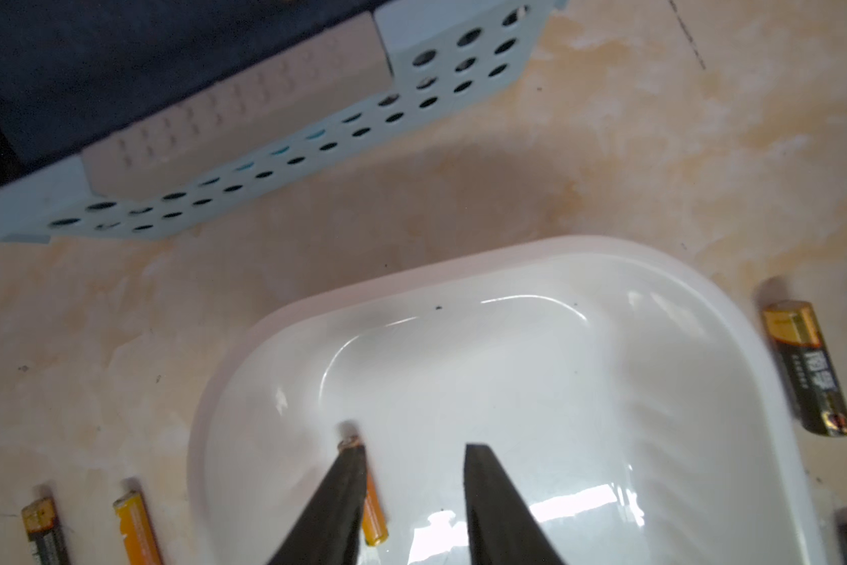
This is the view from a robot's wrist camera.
Question: Do you know how far the fingertips are from the brown battery seen at [789, 320]? Answer in a sentence.
Answer: The distance separating the brown battery seen at [789, 320] from the fingertips is 162 millimetres.

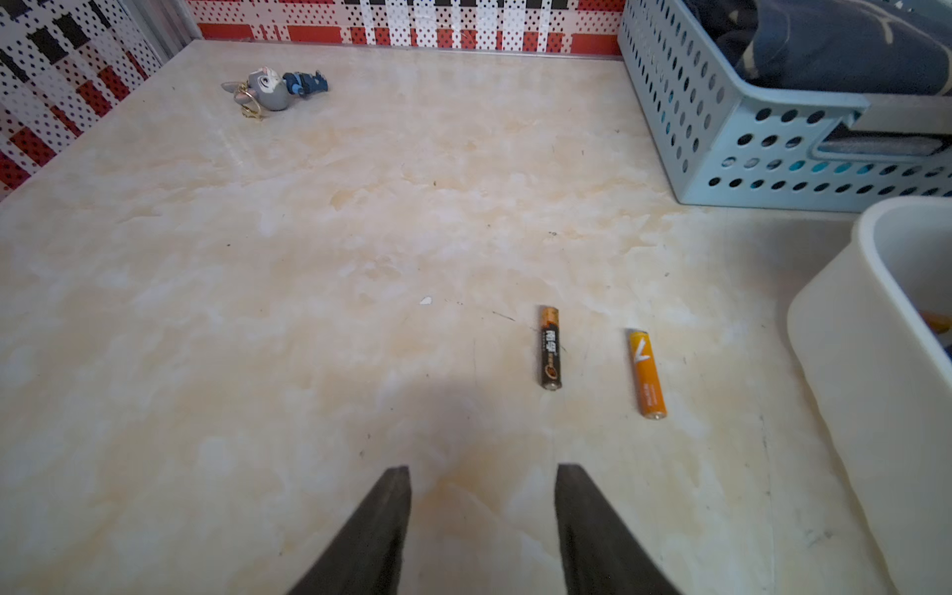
Question: Do you know how far the fingertips are from the pale-tipped battery seen at [550, 375]? Answer in a sentence.
Answer: The distance separating the pale-tipped battery seen at [550, 375] from the fingertips is 86 millimetres.

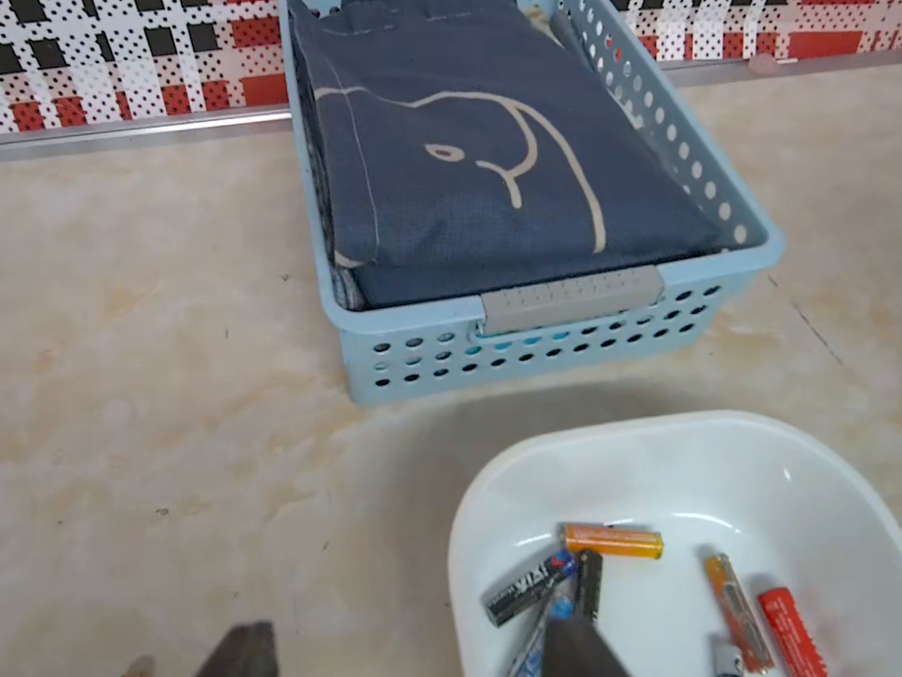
Question: Do you know how far the fingertips are from the grey battery seen at [727, 660]? Answer in a sentence.
Answer: The distance separating the grey battery seen at [727, 660] from the fingertips is 225 millimetres.

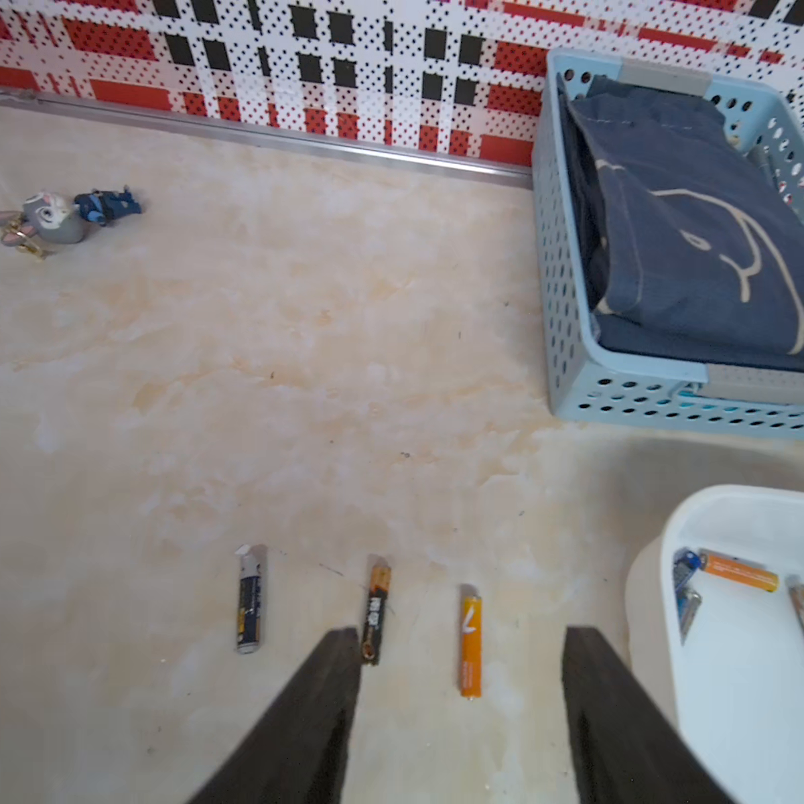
Question: Do you know how far the fingertips are from the pale-tipped battery seen at [252, 554]? Answer in a sentence.
Answer: The distance separating the pale-tipped battery seen at [252, 554] from the fingertips is 186 millimetres.

